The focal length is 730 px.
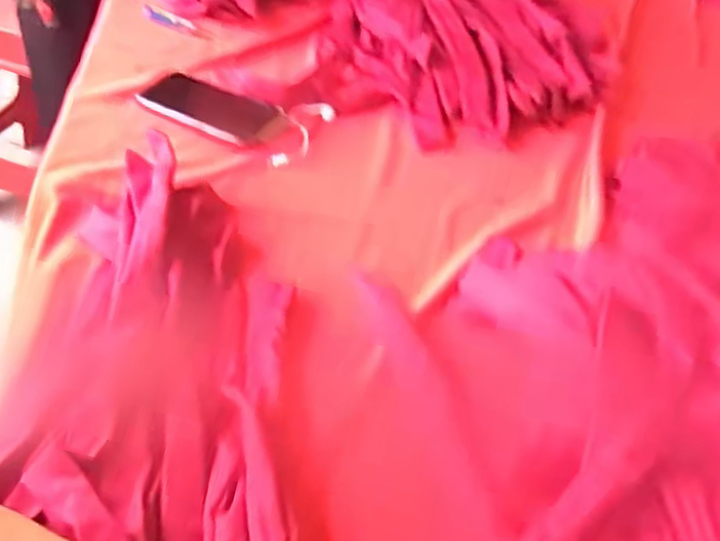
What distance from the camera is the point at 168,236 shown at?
0.586m

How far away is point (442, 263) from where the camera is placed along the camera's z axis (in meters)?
0.688

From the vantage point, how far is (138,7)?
98.1cm

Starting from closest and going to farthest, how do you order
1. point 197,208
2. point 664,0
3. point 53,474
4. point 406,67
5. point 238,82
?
point 53,474
point 197,208
point 238,82
point 406,67
point 664,0

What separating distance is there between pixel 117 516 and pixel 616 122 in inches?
31.37

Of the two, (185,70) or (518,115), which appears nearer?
(185,70)

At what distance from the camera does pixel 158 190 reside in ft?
2.039

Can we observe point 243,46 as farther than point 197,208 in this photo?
Yes

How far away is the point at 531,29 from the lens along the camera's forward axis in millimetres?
1070

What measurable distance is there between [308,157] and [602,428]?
41.3cm

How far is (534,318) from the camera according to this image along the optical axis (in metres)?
0.599

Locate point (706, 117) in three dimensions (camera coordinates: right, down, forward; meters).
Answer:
(0.567, -0.249, 1.344)

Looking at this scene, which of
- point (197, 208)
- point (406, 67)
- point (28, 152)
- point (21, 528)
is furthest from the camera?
point (28, 152)

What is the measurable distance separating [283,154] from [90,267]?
0.254 m

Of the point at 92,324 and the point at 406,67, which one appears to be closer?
the point at 92,324

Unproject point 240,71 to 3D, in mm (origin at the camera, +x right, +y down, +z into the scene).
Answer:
(-141, -226, 846)

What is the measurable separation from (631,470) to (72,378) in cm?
36.6

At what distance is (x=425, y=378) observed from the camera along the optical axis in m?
0.559

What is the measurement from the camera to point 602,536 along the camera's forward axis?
44.0cm

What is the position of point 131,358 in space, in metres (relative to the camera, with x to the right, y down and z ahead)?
(-0.161, 0.062, 0.495)

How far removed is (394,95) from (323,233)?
0.966 feet

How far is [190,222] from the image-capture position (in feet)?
2.023

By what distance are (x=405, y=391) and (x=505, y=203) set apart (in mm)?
315
